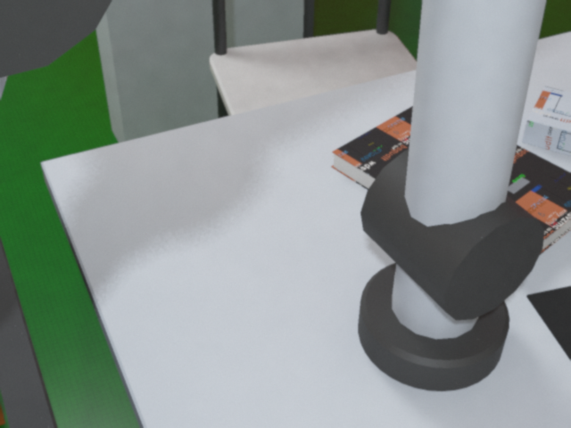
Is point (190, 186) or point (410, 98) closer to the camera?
point (190, 186)

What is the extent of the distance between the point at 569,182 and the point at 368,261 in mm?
216

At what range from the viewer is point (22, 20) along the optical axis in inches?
9.69

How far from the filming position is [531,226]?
522mm

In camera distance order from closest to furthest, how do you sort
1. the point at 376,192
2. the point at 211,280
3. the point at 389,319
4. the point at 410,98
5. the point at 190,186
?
the point at 376,192 → the point at 389,319 → the point at 211,280 → the point at 190,186 → the point at 410,98

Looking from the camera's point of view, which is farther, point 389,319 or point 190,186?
point 190,186

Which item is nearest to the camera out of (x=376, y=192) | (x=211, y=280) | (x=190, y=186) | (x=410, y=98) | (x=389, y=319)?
(x=376, y=192)

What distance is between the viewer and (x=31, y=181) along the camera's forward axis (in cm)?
215.7

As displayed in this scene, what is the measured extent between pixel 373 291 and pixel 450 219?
0.428 ft

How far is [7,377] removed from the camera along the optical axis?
422 mm

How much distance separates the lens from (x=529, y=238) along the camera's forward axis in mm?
531

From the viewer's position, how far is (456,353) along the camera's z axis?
1.893 ft

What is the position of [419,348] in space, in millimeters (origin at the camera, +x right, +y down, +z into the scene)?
(97, 97, 580)

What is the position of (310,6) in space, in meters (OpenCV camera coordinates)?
(0.079, -0.646, 2.494)

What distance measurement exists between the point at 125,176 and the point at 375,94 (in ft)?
0.989

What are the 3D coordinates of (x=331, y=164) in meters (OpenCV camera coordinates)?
(0.046, -0.050, 0.804)

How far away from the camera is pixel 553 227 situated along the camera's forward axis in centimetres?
70.6

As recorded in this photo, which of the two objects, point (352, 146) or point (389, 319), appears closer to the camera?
point (389, 319)

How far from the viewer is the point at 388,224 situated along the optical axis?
0.550 meters

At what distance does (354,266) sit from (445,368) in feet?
0.488

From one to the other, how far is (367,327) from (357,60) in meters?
1.232

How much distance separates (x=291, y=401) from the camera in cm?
58.6

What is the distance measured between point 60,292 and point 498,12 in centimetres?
159.0
